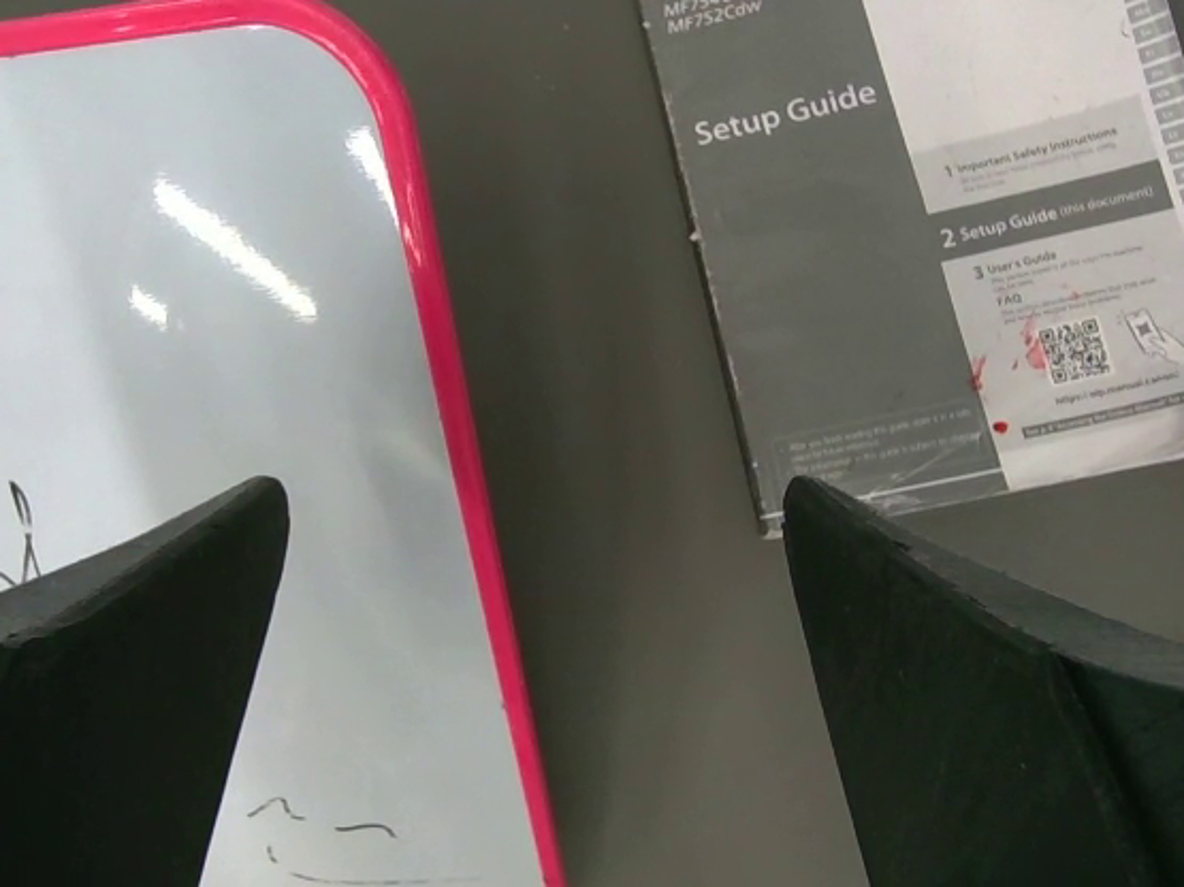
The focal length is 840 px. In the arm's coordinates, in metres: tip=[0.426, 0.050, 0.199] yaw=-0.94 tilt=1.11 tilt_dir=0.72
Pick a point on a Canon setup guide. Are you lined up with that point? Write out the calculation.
Canon setup guide: at (939, 184)
Going straight down, the gripper lands at: (617, 537)
Error right in the picture ≈ 0.125 m
Error up in the picture ≈ 0.130 m
Picture right, in the arm's axes = (cos(yaw), sin(yaw)) = (cos(-0.94), sin(-0.94)) = (0.590, -0.808)
Picture up, in the arm's axes = (-sin(yaw), cos(yaw)) = (0.808, 0.590)
Move = error right × picture right + error up × picture up = 0.125 × (0.590, -0.808) + 0.130 × (0.808, 0.590) = (0.179, -0.024) m
Target = tip + move = (0.426, 0.050) + (0.179, -0.024) = (0.605, 0.026) m
Length of the move = √(0.179² + (-0.024)²) = 0.181 m
Lined up (within 0.02 m)? 0.181 ≥ 0.02, so no
